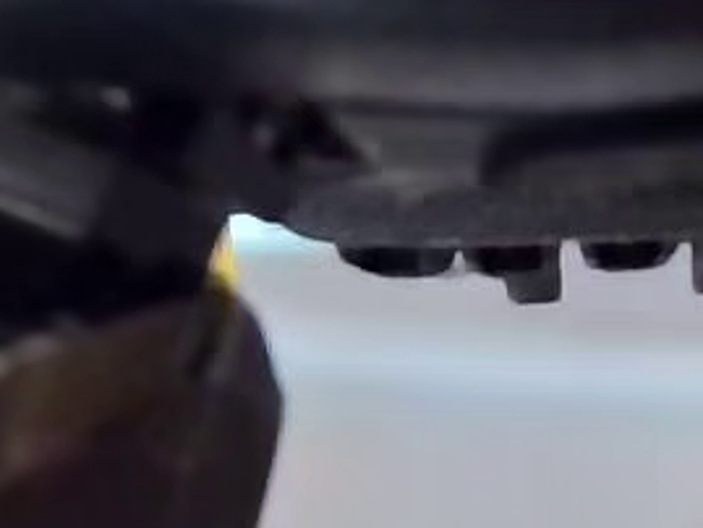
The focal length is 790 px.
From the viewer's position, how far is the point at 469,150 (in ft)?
0.21

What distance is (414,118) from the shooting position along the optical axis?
2.39 inches

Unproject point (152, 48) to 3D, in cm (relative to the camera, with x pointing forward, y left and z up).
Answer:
(5.9, 1.3, 1.4)

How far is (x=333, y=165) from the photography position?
0.218 feet

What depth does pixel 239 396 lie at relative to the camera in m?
0.07

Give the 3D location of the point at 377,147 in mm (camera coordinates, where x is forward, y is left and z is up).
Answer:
(64, -2, 9)

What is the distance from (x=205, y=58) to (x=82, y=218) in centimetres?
1.4

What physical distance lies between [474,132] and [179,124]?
0.071 feet

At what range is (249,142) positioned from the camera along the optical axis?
6.5 centimetres

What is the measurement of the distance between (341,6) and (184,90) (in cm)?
1.3

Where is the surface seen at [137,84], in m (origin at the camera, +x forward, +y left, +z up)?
(0.061, 0.014, 0.012)

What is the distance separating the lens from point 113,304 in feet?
0.19

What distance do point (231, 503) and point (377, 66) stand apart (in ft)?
0.12

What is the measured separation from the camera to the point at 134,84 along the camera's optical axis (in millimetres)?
61

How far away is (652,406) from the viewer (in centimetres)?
73.0

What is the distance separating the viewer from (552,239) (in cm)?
8.0
